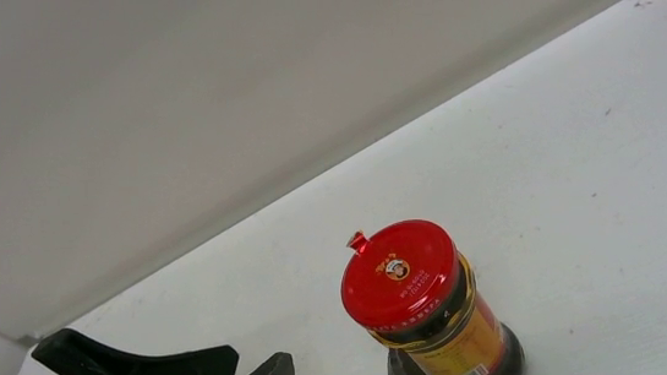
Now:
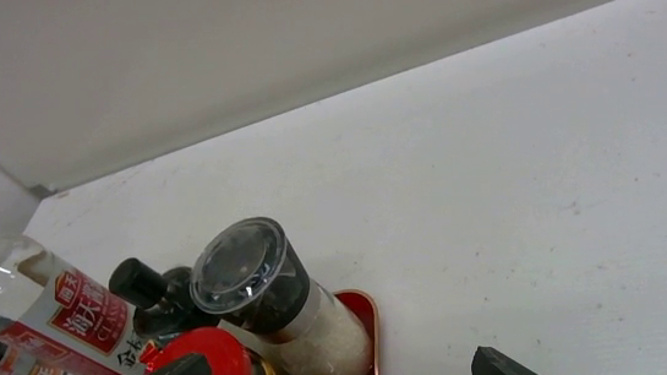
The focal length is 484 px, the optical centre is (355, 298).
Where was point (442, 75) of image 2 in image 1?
[354, 172]
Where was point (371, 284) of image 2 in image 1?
out of view
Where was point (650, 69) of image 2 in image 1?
[519, 137]
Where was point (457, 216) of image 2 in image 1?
hidden
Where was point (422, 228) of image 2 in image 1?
hidden
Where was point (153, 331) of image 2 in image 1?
out of view
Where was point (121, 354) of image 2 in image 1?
out of view
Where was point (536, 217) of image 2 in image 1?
hidden
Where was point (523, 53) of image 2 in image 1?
[416, 140]
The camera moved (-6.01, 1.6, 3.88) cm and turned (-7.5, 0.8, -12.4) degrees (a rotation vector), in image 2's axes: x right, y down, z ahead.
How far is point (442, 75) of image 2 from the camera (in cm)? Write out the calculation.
In image 1: (354, 172)
Lens distortion: small
Corrected for the turn = (354, 172) rotated by (7.5, -0.8, 12.4) degrees = (382, 104)
Parallax in x = 382 - 442 = -60 px
Pixels from centre = 382 - 355 = 27 px
Depth = (focal length · move right - pixels from centre · move ahead) / parallax = (484 · (-6.01) - 27 · 3.88) / (-60) = (-2908.84 - 104.76) / (-60) = -3013.6 / (-60) = 50.2 cm
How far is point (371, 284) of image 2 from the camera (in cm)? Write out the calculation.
In image 1: out of view, so can't triangulate
Depth ≈ 39.0 cm
